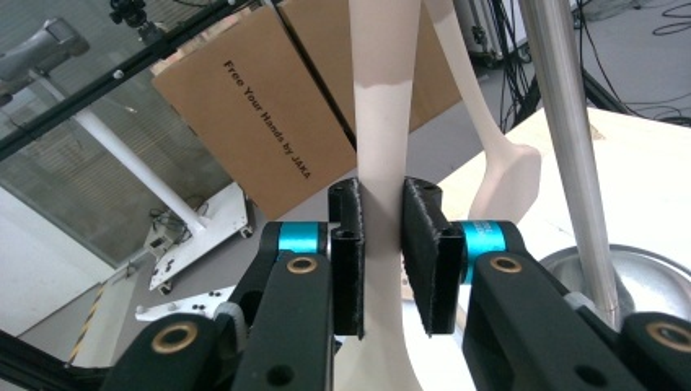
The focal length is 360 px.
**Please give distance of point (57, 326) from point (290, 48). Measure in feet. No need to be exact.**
8 feet

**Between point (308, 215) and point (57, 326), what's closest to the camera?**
Point (308, 215)

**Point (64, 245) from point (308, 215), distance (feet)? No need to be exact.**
6 feet

